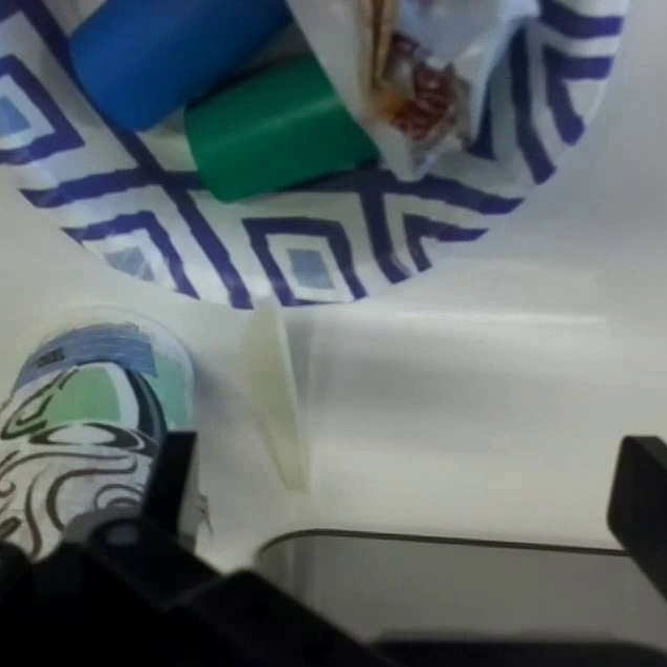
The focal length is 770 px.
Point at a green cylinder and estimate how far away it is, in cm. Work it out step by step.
Pixel: (278, 131)
Edge pixels: (247, 79), (298, 185)
Size in pixels = √((298 - 247)² + (185 - 79)²) = 118 px
Real size ≈ 2.9 cm
Distance = focal length × real size / size in pixels = 770 × 2.9 / 118 = 18.9 cm
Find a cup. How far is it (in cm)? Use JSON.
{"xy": [73, 422], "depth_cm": 22.6}
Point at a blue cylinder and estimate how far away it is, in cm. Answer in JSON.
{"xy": [168, 53], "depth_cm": 17.7}
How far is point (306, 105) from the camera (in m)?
0.189
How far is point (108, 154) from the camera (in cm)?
20.6
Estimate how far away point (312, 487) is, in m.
0.340
